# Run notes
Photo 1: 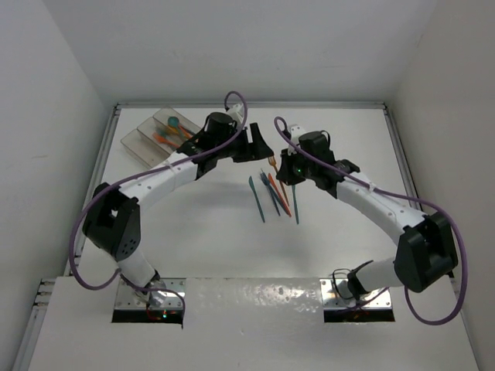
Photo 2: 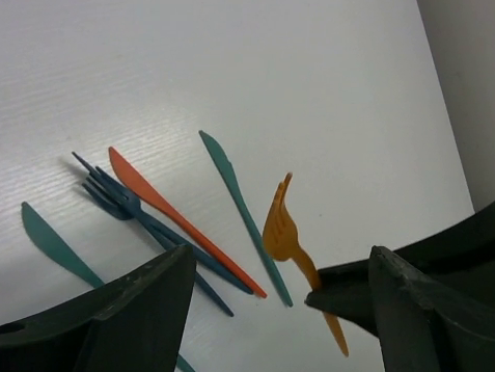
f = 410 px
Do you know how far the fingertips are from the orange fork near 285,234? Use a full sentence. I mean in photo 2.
Measured from the fingertips, the orange fork near 285,234 is 36 mm away.
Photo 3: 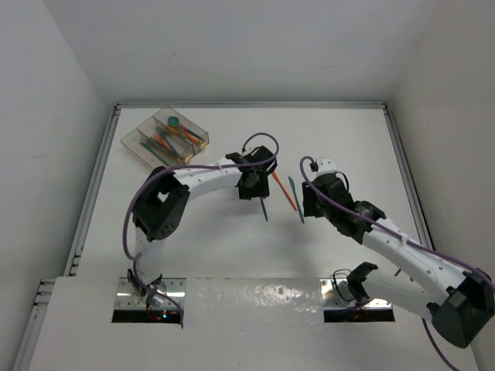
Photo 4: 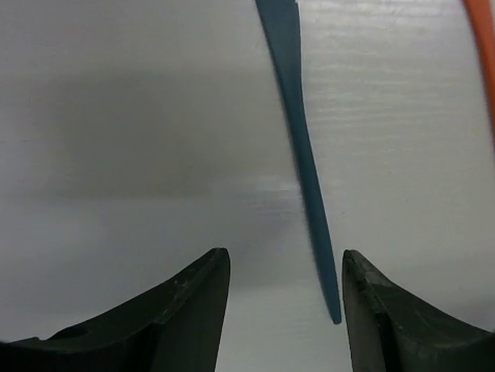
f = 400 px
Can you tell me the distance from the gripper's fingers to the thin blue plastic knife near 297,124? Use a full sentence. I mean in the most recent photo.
The distance from the fingertips to the thin blue plastic knife near 297,124 is 52 mm.
